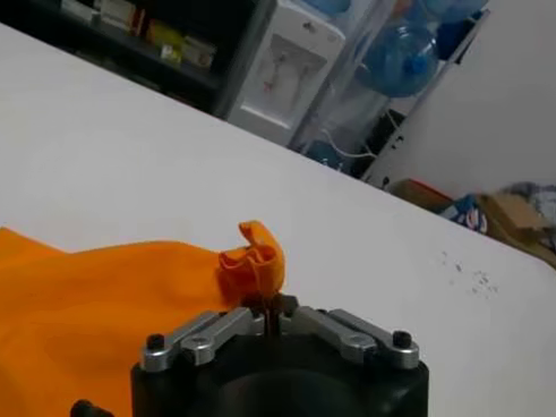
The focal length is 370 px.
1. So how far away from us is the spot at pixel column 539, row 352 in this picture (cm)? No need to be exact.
Approximately 54 cm.
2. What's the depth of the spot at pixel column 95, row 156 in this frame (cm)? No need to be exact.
Maybe 39 cm.
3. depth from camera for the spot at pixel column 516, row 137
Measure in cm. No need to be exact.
Somewhere near 214 cm.
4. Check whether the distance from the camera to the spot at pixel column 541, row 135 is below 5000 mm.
Yes
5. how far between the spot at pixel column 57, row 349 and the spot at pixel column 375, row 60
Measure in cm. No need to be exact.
The distance is about 156 cm.
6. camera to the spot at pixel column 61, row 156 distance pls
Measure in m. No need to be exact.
Roughly 0.37 m from the viewpoint.
